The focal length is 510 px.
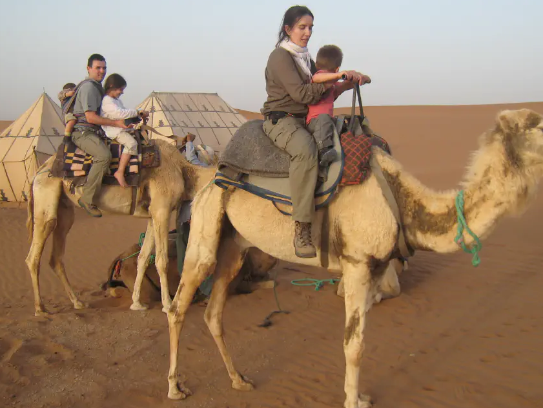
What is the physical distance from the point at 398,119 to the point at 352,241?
1723 inches

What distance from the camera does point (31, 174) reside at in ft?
59.4

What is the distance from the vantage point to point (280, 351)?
5.77m

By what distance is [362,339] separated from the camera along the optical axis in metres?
3.75

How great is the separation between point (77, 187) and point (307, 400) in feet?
15.1

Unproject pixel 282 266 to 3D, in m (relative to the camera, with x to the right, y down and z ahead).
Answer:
(0.21, 1.15, 9.47)

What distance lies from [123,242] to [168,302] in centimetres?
627

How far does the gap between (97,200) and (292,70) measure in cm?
446

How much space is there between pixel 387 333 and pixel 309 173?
3.12 meters

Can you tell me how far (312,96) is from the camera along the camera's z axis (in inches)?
149

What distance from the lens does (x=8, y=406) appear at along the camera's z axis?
459 cm

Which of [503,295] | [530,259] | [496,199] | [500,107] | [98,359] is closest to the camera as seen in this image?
[496,199]

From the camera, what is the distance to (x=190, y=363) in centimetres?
551

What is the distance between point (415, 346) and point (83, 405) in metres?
3.38

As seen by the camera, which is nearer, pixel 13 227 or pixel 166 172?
pixel 166 172

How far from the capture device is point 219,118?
23086 mm

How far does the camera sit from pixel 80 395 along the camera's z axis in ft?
15.7

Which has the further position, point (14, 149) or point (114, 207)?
point (14, 149)

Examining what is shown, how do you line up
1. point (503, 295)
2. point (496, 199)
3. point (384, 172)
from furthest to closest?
point (503, 295)
point (384, 172)
point (496, 199)

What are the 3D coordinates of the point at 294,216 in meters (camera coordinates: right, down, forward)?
(0.17, 0.09, 3.75)

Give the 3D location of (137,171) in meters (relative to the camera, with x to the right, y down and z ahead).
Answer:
(-1.88, -0.47, 7.24)

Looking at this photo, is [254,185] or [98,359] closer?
[254,185]

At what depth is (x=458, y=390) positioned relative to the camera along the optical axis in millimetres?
4567
